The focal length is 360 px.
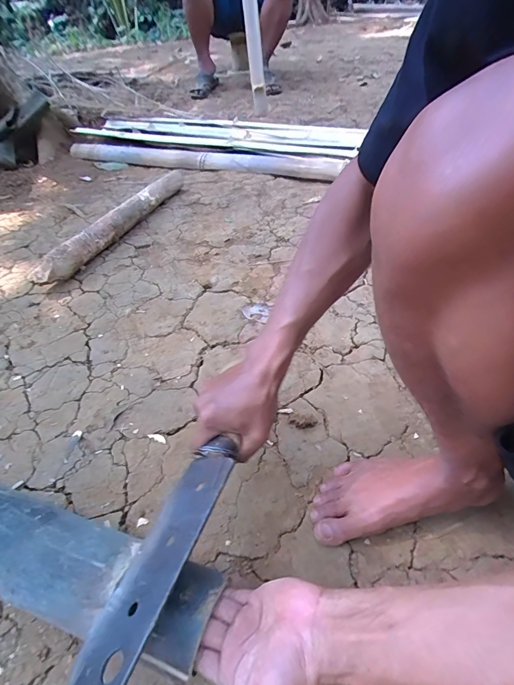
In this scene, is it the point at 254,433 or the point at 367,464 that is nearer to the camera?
the point at 254,433

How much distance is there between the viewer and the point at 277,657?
9.55 inches

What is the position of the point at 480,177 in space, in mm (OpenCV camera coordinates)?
(94, -69, 152)

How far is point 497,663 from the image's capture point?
0.621 ft

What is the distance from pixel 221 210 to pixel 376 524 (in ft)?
3.010

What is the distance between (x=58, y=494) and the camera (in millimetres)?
479

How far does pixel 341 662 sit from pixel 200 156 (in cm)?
142.2

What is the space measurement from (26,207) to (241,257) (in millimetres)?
790

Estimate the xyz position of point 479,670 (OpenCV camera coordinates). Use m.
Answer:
(0.119, 0.175, 0.193)

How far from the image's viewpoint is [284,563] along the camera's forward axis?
1.353 feet

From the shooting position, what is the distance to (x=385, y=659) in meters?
0.221

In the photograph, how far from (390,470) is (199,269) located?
0.620m

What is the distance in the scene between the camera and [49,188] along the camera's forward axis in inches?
50.64

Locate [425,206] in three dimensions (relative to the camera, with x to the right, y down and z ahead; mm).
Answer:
(78, -63, 167)

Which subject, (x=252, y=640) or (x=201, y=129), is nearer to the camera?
(x=252, y=640)

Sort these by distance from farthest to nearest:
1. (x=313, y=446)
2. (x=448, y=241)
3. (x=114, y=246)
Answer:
(x=114, y=246) → (x=313, y=446) → (x=448, y=241)

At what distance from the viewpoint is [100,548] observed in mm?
339

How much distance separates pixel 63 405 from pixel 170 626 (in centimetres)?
39.8

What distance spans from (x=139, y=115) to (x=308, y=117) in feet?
2.618

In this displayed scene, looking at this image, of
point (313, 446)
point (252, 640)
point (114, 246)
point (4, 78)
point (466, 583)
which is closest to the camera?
point (466, 583)

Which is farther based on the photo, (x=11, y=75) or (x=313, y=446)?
(x=11, y=75)

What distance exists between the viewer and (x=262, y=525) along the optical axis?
0.445m

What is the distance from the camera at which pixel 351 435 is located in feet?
1.729
